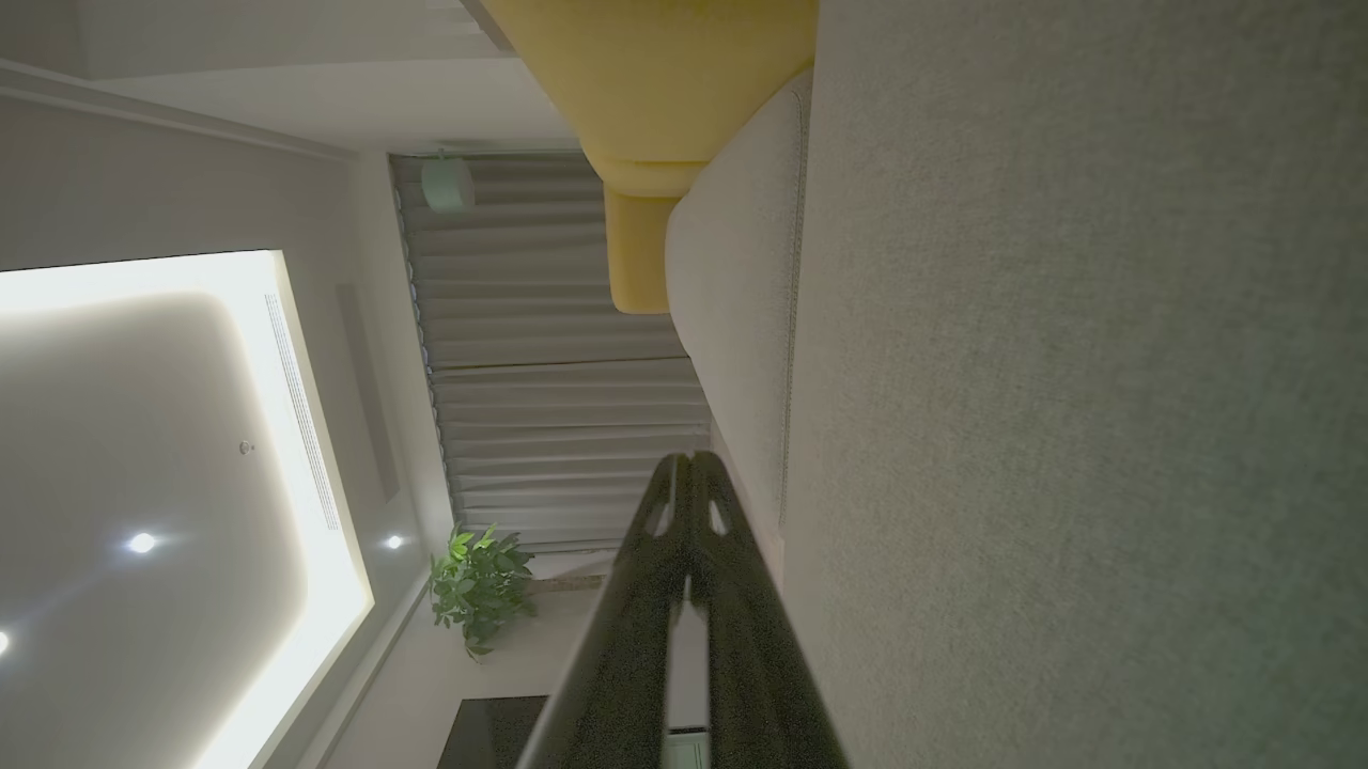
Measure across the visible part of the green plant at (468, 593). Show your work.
Actual span ≈ 72.6 cm
Edge pixels: (434, 623), (520, 549)
Apparent span = √((520 - 434)² + (623 - 549)²) = 113 px
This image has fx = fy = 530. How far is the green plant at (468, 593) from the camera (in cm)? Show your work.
Depth = focal length × actual span / apparent span = 530 × 72.6 / 113 = 340.5 cm
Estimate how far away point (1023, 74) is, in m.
0.149
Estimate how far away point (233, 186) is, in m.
2.428
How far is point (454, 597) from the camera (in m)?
3.327
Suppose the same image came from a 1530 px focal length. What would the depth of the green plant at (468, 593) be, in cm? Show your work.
Depth = focal length × actual span / apparent span = 1530 × 72.6 / 113 = 983.0 cm
